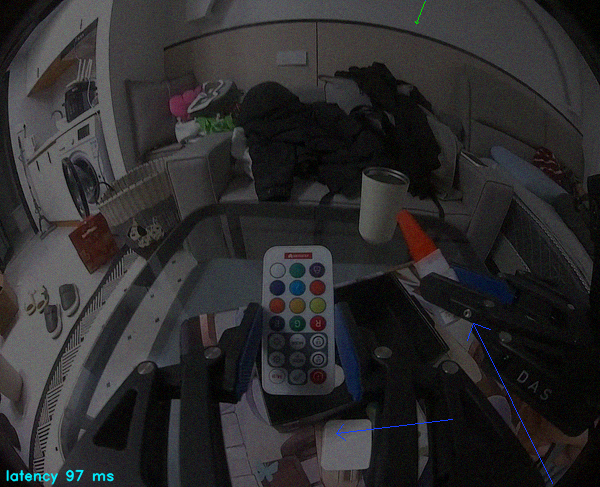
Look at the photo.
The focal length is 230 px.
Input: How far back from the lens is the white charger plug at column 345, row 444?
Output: From the look of it, the white charger plug at column 345, row 444 is 148 mm from the camera.
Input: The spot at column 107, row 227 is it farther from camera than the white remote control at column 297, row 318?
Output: Yes.
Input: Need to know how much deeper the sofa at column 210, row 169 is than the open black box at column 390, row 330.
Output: Depth-wise, the sofa at column 210, row 169 exceeds the open black box at column 390, row 330 by 466 mm.
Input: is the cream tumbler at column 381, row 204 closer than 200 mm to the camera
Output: No.
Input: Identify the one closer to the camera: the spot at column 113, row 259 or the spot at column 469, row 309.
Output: Depth-wise, of the spot at column 113, row 259 and the spot at column 469, row 309, the nearer is the spot at column 469, row 309.
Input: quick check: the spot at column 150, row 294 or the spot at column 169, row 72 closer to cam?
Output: Between the spot at column 169, row 72 and the spot at column 150, row 294, the nearer to the camera turns out to be the spot at column 150, row 294.
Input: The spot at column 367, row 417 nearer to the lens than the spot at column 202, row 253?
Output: Yes.
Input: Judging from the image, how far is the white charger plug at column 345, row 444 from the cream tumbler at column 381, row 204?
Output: The distance of the white charger plug at column 345, row 444 from the cream tumbler at column 381, row 204 is about 348 mm.
